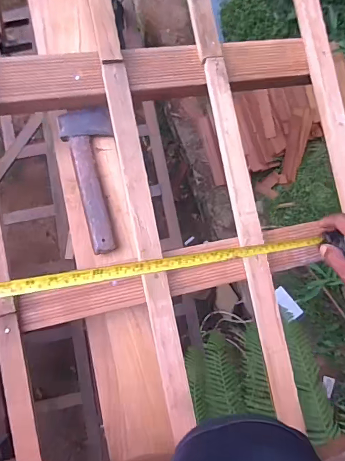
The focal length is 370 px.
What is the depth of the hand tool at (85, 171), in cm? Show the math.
Edges: (80, 110), (111, 251)
Real span parallel to the image plane ≈ 23.3 cm
Span in the image = √((111 − 80)² + (251 − 110)²) = 144 px
Depth = focal length × real span ÷ span in the image = 370 × 23.3 ÷ 144 = 59.9 cm
